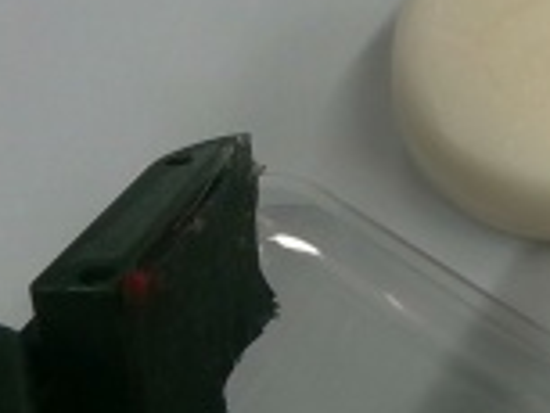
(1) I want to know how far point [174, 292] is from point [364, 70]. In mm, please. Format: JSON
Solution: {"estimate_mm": 112}
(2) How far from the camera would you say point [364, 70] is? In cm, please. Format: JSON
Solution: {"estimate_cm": 18.0}
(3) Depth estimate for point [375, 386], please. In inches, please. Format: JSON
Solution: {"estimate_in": 6.3}
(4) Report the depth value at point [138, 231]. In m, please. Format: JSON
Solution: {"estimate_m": 0.081}
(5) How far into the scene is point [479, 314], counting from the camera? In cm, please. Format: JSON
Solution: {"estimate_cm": 15.8}
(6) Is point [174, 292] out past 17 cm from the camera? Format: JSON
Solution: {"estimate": false}
